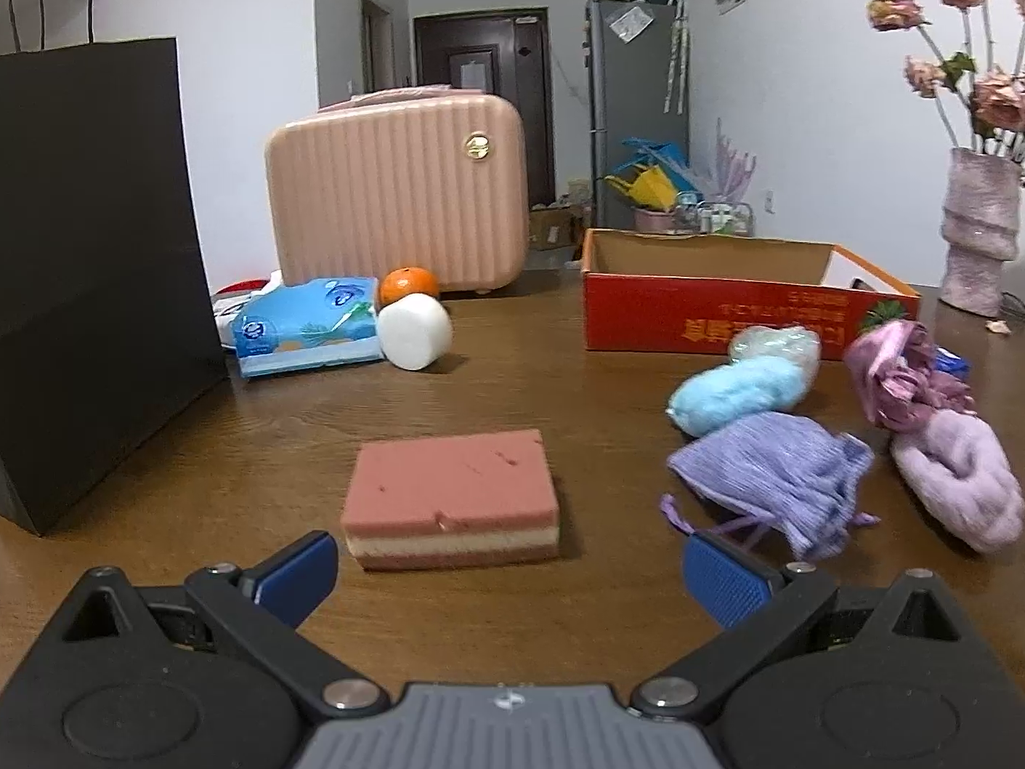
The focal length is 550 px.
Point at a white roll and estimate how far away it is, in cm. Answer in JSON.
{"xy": [414, 329], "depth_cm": 43.2}
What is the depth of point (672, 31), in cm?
246.3
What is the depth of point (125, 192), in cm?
31.4
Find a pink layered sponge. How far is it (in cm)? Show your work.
Pixel: (450, 493)
Edge pixels: (342, 510), (557, 494)
Span in the image = sqrt((557 - 342)**2 + (510 - 494)**2) = 216 px
Physical span ~ 9.9 cm
Distance from the camera = focal length * physical span / span in the image = 550 * 9.9 / 216 = 25.2 cm
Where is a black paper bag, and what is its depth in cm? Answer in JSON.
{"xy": [58, 265], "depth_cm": 26.4}
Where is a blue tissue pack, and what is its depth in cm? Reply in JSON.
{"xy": [306, 323], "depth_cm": 44.4}
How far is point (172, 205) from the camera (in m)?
0.366
